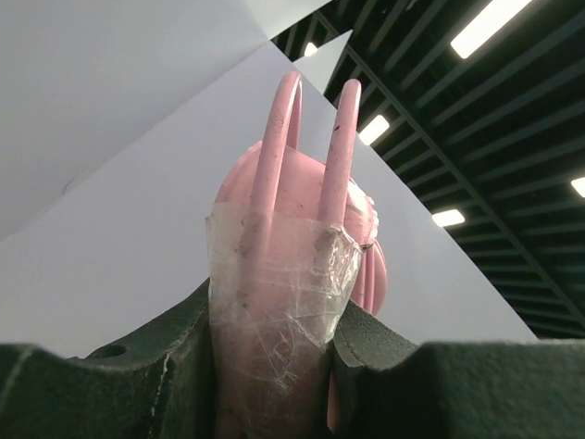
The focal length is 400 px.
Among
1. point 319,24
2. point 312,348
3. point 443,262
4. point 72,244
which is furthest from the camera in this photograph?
point 319,24

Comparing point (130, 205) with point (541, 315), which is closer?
point (130, 205)

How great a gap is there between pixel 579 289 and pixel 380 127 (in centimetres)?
162.8

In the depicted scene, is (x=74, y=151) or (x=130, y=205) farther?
(x=130, y=205)

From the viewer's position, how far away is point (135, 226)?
2.635 ft

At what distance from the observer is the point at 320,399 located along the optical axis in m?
0.08

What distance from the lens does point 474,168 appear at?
247.2 cm

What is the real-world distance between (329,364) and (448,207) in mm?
3020

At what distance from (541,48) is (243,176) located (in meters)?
1.98

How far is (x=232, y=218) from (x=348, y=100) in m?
0.05

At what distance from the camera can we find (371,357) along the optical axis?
6.8 centimetres

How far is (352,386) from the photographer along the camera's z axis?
0.06 m

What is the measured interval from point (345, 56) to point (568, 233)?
171.1cm

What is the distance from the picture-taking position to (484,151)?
229.6 cm

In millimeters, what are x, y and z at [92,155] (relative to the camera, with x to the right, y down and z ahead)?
(-378, -121, 753)

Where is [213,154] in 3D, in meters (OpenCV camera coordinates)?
(-0.164, -0.135, 0.834)

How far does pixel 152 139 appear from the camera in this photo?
82.5 centimetres

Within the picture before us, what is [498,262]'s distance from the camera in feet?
9.33

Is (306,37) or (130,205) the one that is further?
(306,37)

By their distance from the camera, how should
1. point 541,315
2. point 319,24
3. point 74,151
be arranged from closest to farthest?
point 74,151 → point 319,24 → point 541,315

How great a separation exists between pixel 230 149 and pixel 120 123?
21.6 cm

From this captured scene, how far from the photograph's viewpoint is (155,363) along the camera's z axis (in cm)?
6.4

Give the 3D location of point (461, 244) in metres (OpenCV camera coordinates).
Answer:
(1.294, 0.189, 3.056)
